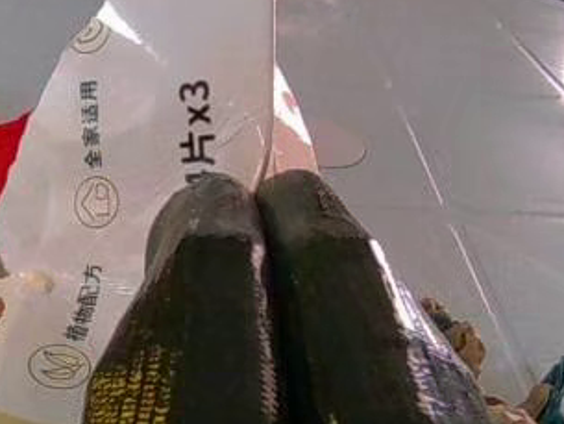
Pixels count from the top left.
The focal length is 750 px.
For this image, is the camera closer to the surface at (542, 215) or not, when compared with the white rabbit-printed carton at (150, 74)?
No
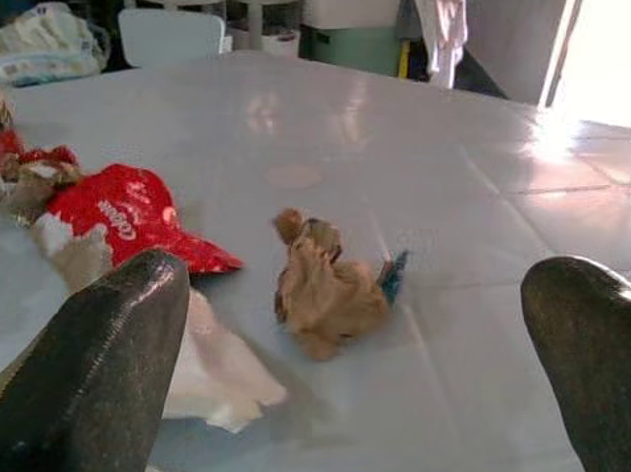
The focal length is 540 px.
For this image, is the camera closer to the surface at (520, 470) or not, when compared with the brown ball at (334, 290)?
Yes
